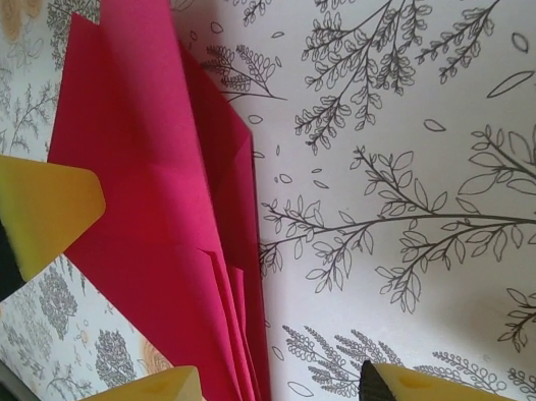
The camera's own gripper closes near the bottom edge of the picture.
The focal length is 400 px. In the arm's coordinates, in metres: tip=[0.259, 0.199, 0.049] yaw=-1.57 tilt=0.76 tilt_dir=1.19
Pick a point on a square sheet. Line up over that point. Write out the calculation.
Square sheet: at (162, 220)
Spot straight below the gripper: (365, 328)
Error right in the image ≈ -0.084 m
Error up in the image ≈ 0.028 m
Image right, in the arm's axes = (cos(yaw), sin(yaw)) = (cos(-1.57), sin(-1.57)) = (0.001, -1.000)
Image up, in the arm's axes = (-sin(yaw), cos(yaw)) = (1.000, 0.001)
Move = error right * image right + error up * image up = -0.084 * (0.001, -1.000) + 0.028 * (1.000, 0.001) = (0.028, 0.084) m
Goal = tip + move = (0.259, 0.199) + (0.028, 0.084) = (0.287, 0.283) m
Length of the move = sqrt(0.028^2 + 0.084^2) = 0.089 m
Lined up before the move (within 0.02 m)? 0.089 >= 0.02, so no
